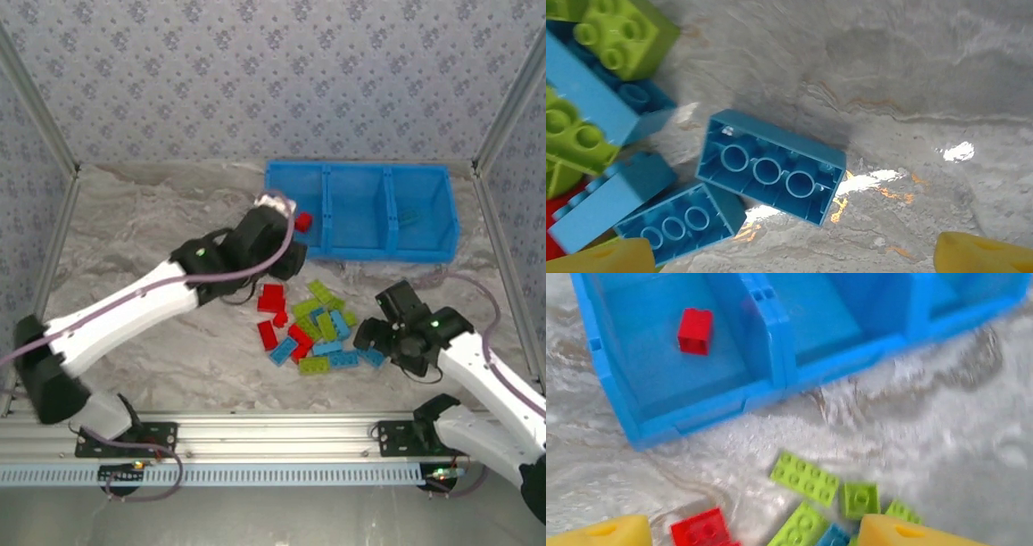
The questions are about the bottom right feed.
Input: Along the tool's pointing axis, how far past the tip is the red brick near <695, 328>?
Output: 31.0 centimetres.
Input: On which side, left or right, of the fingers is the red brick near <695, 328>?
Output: Left.
